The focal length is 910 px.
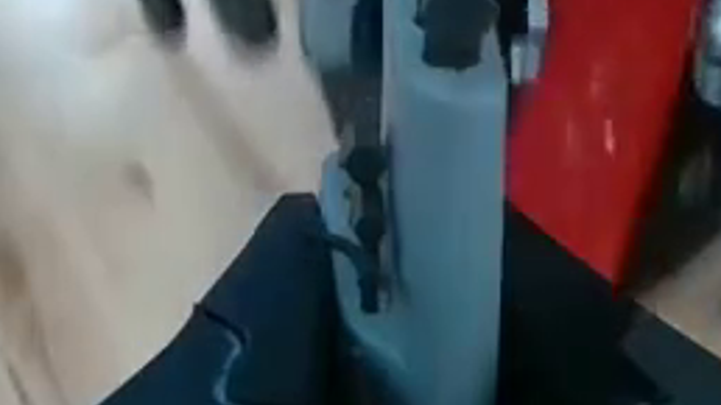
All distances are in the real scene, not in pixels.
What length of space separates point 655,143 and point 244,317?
14.8 centimetres

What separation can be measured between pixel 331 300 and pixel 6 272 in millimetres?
340

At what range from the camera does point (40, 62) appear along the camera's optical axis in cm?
42.8

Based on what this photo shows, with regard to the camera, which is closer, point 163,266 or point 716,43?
point 716,43

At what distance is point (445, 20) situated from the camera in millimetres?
72

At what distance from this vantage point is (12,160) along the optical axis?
16.07 inches

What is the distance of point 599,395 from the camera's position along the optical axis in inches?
2.58

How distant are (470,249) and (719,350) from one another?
265mm

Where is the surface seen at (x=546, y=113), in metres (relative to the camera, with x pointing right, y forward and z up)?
(0.040, 0.198, 0.020)

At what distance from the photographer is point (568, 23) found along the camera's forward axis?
8.06 inches

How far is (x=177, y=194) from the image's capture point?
38.2 centimetres

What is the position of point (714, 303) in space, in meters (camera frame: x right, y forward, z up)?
(0.120, 0.318, -0.033)

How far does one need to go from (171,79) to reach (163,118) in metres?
0.020

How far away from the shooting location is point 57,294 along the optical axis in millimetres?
377

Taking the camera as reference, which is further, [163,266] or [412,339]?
[163,266]

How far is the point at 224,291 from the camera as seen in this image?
0.081 metres

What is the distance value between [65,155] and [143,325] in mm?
92

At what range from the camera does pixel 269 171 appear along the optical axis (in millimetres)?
377

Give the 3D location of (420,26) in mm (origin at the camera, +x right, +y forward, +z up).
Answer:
(5, 73, 14)

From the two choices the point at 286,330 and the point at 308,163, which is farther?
the point at 308,163

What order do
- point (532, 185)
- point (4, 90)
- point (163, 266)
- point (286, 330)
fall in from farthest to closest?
point (4, 90), point (163, 266), point (532, 185), point (286, 330)

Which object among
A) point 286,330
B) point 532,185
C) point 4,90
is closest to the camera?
point 286,330
